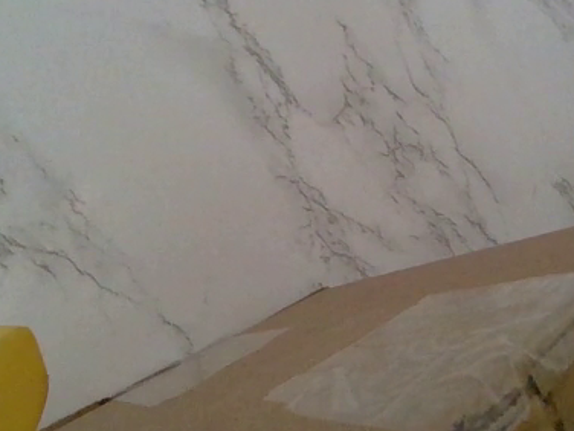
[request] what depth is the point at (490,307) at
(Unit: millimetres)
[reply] 114 mm
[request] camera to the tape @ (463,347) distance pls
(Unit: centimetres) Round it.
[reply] 10 cm
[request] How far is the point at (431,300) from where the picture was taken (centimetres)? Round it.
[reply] 14 cm
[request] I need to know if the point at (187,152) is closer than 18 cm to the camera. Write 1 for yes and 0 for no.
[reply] 0
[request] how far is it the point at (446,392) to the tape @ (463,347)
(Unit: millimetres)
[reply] 16 mm
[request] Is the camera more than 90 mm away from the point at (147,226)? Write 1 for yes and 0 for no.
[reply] 1
